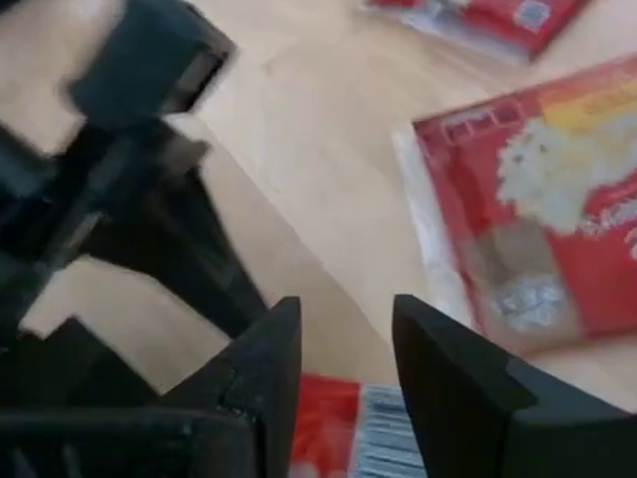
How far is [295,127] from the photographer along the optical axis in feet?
0.791

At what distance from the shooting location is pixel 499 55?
0.225m

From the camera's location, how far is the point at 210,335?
0.193m

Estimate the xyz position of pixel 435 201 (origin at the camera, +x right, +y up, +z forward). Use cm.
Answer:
(4.7, 1.5, 19.3)

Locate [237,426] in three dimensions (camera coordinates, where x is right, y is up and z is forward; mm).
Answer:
(-8, -18, 46)

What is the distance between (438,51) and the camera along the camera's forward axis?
240 millimetres

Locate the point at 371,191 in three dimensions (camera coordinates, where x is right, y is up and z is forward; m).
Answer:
(0.023, 0.021, 0.207)

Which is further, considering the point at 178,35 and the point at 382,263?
the point at 382,263

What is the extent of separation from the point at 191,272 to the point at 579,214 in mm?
130

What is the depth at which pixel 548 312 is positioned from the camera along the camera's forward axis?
0.499 ft

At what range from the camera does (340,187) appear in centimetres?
21.3

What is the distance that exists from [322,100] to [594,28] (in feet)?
0.427

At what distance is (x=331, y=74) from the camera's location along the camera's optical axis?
254mm

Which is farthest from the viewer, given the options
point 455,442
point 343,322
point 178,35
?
point 343,322

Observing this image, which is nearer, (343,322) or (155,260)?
(155,260)

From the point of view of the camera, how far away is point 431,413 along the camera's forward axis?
0.084m

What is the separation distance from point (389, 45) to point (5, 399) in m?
0.232

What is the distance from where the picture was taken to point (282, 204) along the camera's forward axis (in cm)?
21.8

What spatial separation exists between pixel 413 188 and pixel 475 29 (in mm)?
93

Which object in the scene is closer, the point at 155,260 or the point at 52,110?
the point at 155,260

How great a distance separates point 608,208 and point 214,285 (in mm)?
132

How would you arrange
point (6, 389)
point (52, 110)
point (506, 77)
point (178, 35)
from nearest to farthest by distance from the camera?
1. point (178, 35)
2. point (6, 389)
3. point (506, 77)
4. point (52, 110)
